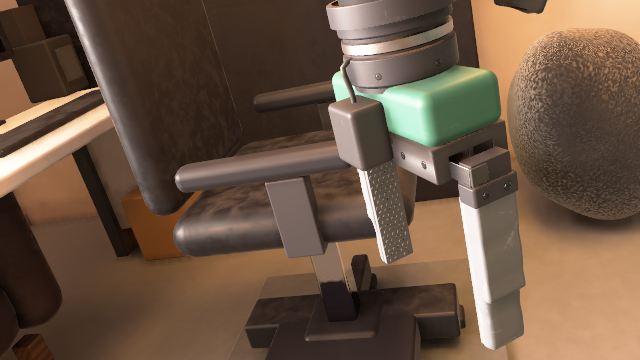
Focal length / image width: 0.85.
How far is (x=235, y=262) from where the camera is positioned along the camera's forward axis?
2.141m

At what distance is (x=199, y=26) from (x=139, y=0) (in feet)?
0.836

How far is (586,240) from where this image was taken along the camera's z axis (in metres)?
1.724

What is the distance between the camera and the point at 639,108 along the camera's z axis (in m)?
1.490

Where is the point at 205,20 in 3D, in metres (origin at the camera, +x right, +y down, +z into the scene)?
(-0.291, -0.406, 1.387)

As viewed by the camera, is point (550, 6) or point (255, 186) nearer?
point (255, 186)

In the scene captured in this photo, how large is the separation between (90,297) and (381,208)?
205.2 cm

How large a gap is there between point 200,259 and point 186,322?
0.429 metres

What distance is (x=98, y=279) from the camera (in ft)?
7.515

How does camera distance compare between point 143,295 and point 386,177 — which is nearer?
point 386,177

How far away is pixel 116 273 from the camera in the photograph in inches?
90.63

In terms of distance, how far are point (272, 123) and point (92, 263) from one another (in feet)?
3.460

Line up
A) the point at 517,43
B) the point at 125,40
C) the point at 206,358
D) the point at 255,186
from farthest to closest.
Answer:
the point at 517,43
the point at 206,358
the point at 255,186
the point at 125,40

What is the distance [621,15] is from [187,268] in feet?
6.448

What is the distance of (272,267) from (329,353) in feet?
2.434

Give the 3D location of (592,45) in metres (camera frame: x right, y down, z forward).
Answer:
(0.732, -0.361, 1.464)

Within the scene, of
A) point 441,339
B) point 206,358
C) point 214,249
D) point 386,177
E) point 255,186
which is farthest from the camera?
point 206,358

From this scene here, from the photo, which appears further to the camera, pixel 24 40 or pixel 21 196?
pixel 21 196

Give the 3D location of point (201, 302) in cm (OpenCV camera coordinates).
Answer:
(-42.0, 43.4, 193.1)

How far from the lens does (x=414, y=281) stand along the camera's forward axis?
1.711m

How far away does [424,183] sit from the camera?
7.203 ft

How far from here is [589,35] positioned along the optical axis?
1.499 m

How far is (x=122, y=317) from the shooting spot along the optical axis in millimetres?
1966
